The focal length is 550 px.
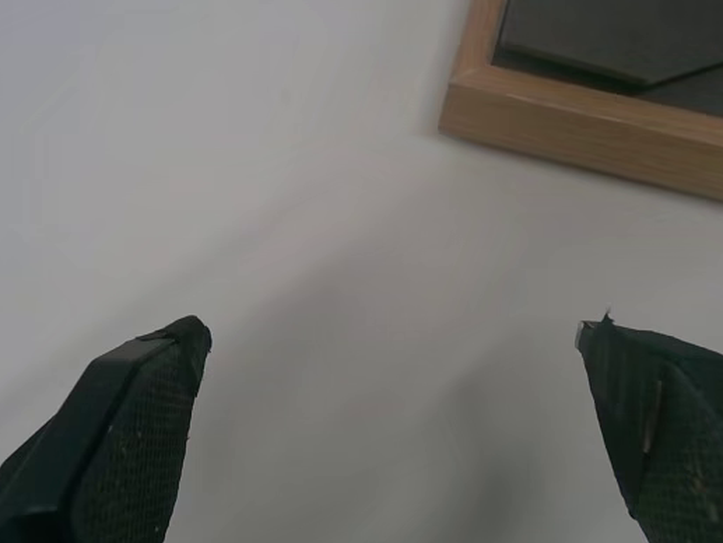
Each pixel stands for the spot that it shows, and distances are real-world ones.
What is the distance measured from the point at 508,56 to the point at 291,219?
77 mm

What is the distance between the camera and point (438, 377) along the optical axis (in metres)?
0.132

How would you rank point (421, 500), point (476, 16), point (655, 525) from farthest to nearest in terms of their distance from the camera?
point (476, 16)
point (421, 500)
point (655, 525)

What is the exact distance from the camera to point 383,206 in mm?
158

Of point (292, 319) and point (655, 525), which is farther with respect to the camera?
point (292, 319)

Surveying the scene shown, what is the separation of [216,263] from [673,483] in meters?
0.115

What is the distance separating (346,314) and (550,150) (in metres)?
0.075

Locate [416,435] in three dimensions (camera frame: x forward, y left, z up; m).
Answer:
(0.126, -0.012, -0.038)

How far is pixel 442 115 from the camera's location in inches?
6.37

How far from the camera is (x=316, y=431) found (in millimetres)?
125

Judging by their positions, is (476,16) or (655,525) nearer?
(655,525)

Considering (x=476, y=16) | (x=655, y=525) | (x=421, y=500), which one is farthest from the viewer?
(x=476, y=16)

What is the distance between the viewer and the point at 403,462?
12.3 centimetres

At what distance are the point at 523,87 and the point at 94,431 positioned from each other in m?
0.134

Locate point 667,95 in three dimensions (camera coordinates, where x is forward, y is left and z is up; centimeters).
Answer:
(15.2, -8.3, 4.8)

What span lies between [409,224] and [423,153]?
0.080 feet

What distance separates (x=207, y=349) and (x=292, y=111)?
93mm

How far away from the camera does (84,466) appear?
5.8cm

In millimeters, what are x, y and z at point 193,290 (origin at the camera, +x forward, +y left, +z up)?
(142, 44, -5)

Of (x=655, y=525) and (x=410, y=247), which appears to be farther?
(x=410, y=247)

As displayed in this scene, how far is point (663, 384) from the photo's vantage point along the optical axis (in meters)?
0.075

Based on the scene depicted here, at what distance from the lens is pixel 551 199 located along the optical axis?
160 millimetres

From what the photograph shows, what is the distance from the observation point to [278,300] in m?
0.141
